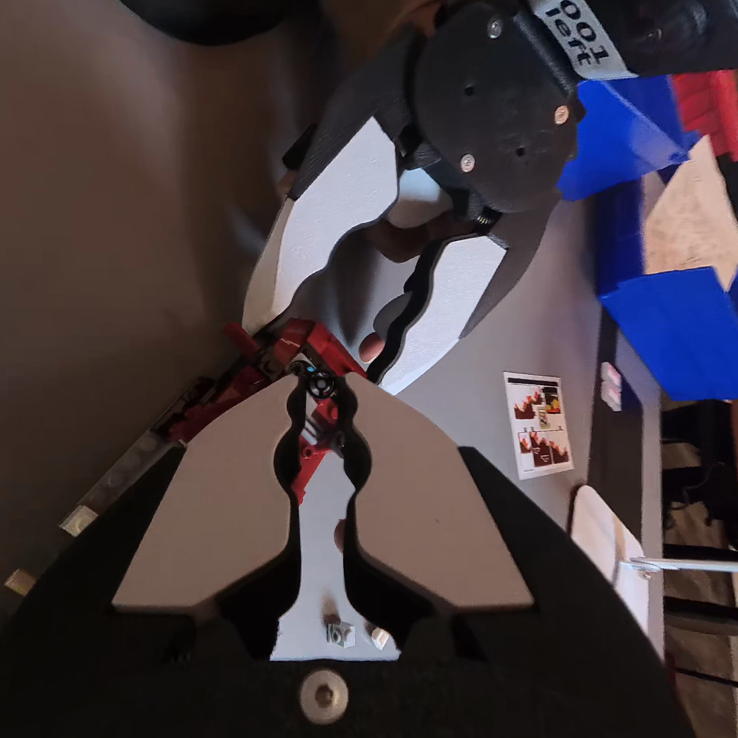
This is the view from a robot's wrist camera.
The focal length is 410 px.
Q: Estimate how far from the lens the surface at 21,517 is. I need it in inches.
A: Around 4 inches.
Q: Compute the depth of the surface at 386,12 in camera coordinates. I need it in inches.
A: Around 9 inches.
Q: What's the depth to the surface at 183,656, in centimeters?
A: Around 5 centimeters.
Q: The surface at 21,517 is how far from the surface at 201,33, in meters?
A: Around 0.22 meters.
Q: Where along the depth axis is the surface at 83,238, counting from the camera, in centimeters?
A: Around 15 centimeters.
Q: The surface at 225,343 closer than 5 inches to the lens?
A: No.
